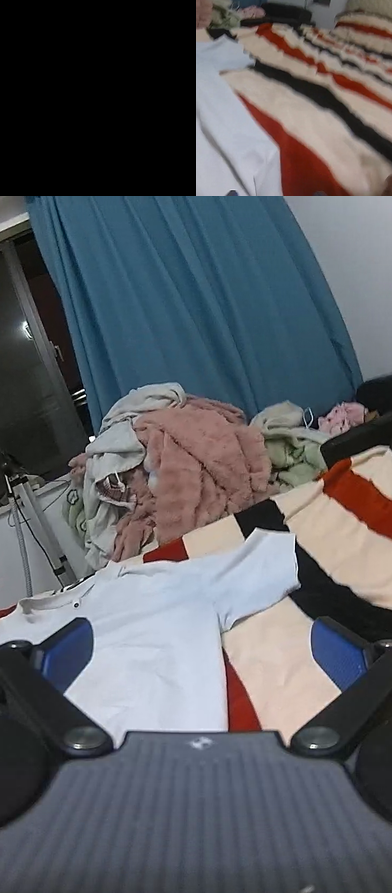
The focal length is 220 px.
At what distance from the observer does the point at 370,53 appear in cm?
106.3

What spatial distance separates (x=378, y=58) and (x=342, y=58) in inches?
10.83

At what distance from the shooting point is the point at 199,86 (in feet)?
1.175

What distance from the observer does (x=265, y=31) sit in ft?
2.770

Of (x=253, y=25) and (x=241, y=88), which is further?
(x=253, y=25)

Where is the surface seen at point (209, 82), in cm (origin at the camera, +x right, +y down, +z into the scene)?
(-15.2, -3.3, 38.2)

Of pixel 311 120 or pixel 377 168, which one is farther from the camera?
pixel 311 120

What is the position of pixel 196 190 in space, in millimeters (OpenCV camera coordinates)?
(-89, 81, 173)

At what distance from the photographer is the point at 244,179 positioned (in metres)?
0.199

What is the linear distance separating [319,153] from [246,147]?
0.311ft

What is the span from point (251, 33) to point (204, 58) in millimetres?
312

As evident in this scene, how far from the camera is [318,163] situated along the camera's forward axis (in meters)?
0.256

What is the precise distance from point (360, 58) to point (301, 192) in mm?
791

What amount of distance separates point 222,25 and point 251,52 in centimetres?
88.7

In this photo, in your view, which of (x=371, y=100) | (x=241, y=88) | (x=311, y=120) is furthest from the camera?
(x=371, y=100)

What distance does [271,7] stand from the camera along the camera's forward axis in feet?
6.426

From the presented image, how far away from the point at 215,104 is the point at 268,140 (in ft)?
0.352

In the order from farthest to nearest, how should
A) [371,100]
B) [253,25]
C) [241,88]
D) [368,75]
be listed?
[253,25], [368,75], [371,100], [241,88]

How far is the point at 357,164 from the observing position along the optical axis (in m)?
0.273

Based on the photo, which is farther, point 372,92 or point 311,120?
point 372,92

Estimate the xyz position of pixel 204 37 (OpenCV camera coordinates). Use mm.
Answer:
(-288, -213, 669)

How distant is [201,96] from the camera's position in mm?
327

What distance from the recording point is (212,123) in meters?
0.266
